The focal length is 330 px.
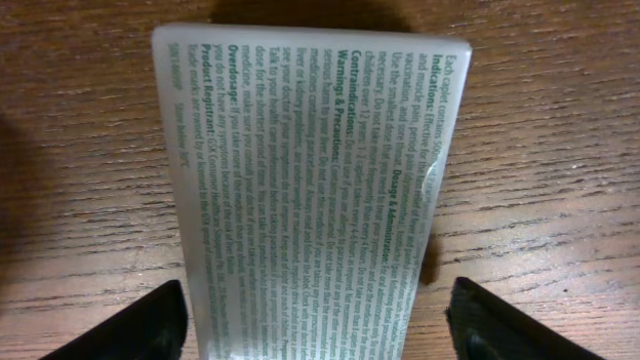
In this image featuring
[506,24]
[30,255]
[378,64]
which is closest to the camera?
[378,64]

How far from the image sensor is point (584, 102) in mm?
83

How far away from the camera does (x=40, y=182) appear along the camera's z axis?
0.294 feet

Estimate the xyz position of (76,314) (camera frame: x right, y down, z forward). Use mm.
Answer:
(-80, 44, 108)

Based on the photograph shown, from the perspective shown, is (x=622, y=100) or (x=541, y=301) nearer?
(x=622, y=100)

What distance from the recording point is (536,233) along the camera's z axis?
0.10 metres

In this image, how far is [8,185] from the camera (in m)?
0.09

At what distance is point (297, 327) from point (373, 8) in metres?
0.07

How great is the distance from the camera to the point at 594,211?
0.10 meters

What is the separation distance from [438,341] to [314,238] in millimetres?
79

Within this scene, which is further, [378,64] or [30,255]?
[30,255]

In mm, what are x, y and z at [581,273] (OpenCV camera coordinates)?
(82, 29, 103)

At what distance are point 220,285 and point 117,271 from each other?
0.174ft

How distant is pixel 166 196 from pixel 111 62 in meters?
0.04

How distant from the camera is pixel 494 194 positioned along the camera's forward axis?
93mm

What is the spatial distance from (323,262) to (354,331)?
0.78 inches

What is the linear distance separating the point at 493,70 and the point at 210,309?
8.6cm

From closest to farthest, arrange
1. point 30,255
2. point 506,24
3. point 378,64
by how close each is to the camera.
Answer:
point 378,64 → point 506,24 → point 30,255

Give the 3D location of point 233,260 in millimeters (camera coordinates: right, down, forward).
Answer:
(-17, 16, 67)

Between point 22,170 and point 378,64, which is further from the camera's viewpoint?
point 22,170

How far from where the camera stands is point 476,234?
97 millimetres

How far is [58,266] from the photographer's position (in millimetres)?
100

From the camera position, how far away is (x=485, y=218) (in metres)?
0.10
